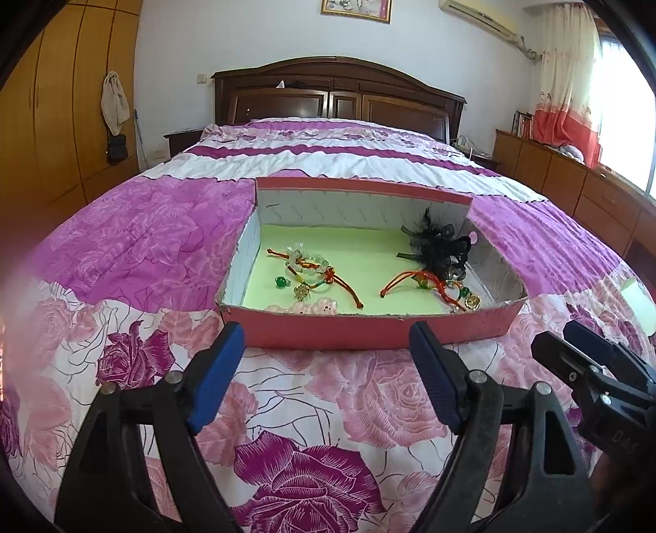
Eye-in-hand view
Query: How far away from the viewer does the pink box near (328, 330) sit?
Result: It's roughly 17.2 cm from the lens.
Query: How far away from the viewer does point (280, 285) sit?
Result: It's roughly 24.8 cm from the lens.
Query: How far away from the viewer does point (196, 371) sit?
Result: It's roughly 7.1 cm from the lens.
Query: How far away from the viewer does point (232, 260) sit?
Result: It's roughly 20.4 cm from the lens.
